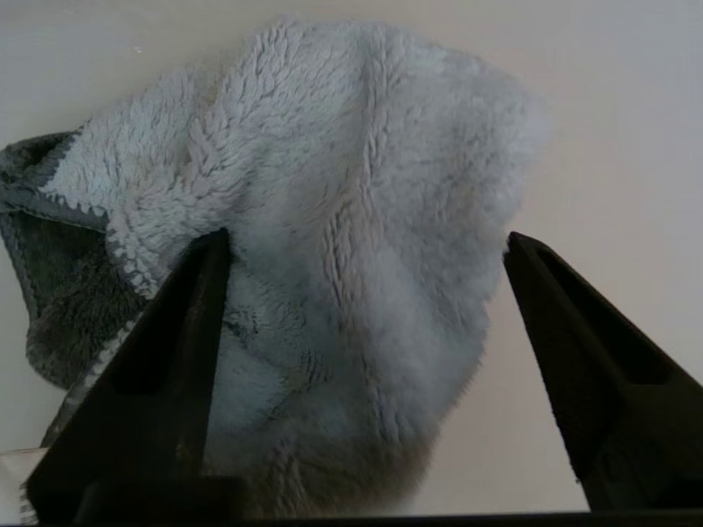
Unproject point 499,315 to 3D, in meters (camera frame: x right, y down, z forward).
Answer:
(0.054, 0.019, 0.174)

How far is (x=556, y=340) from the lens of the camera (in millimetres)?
93

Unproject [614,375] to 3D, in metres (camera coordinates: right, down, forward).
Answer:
(0.042, 0.018, 0.075)

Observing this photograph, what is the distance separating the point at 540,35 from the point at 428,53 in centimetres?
9.1

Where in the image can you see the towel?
(337, 197)

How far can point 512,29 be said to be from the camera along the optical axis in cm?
16.8

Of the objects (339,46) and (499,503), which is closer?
(339,46)

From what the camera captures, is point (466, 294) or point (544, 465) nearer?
point (466, 294)

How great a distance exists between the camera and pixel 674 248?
0.632 feet

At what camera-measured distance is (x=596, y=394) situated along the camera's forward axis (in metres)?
0.080

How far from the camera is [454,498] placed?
16.7 centimetres

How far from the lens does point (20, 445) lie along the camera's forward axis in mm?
128

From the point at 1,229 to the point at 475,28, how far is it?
0.526ft

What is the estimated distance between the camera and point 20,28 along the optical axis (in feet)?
0.402

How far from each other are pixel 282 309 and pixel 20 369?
0.082 metres

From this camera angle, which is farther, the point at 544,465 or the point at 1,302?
the point at 544,465

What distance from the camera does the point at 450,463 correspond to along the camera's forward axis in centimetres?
16.7

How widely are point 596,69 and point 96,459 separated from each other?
0.652 feet
